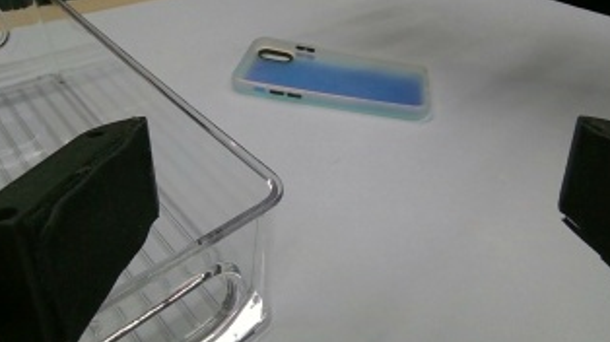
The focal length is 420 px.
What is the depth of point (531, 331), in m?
0.18
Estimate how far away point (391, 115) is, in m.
0.31
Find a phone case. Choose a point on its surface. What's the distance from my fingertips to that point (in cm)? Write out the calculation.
Where the fingertips would meet: at (367, 159), depth ≈ 11.4 cm
Phone case: at (335, 78), depth ≈ 33.7 cm
Ahead = object depth - fingertip depth = 33.7 - 11.4 = 22.3 cm
Right of the fingertips ≈ -0.7 cm
Down from the fingertips ≈ -5.0 cm
Total distance = sqrt(ahead^2 + right^2 + down^2) = sqrt(22.3^2 + (-0.7)^2 + (-5.0)^2) = 22.9 cm
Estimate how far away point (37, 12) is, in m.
0.26
